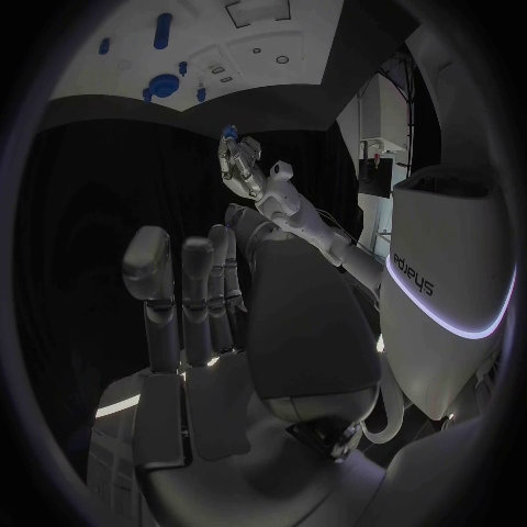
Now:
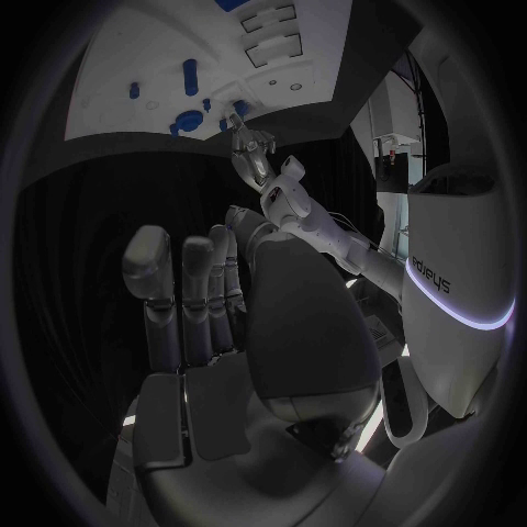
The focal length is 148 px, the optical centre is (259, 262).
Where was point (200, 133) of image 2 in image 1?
[176, 102]
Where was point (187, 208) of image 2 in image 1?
[161, 185]
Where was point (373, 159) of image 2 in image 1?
[358, 161]
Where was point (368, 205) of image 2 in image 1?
[349, 205]
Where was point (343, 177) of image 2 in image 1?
[325, 173]
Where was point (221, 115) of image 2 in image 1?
[199, 83]
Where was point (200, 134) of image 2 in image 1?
[176, 103]
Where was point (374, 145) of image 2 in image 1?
[360, 147]
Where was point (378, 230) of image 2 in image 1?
[357, 229]
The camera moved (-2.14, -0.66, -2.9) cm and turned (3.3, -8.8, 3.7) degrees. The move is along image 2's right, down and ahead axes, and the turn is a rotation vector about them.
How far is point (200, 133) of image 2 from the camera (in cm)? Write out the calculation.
Match in image 1: (176, 102)
Lens distortion: too large to triangulate
Depth by eye ~ 33.4 cm
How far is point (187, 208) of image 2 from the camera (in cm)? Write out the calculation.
Match in image 1: (161, 185)
Lens distortion: too large to triangulate
Depth by eye ~ 73.3 cm
